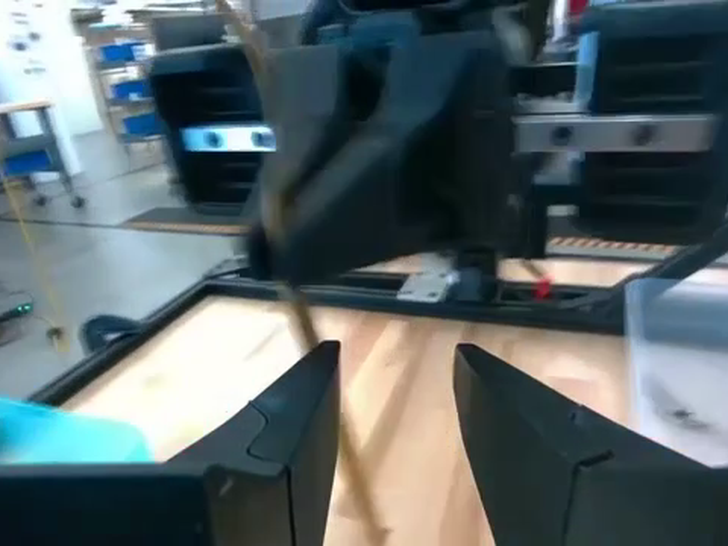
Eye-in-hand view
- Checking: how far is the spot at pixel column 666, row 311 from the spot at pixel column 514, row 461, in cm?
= 47.2
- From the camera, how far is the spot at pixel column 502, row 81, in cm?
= 12.4
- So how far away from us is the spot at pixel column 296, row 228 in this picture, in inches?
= 3.8
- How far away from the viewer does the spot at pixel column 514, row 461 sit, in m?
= 0.075
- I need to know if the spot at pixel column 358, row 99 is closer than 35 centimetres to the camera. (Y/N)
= Y
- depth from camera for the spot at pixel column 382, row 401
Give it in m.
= 0.448
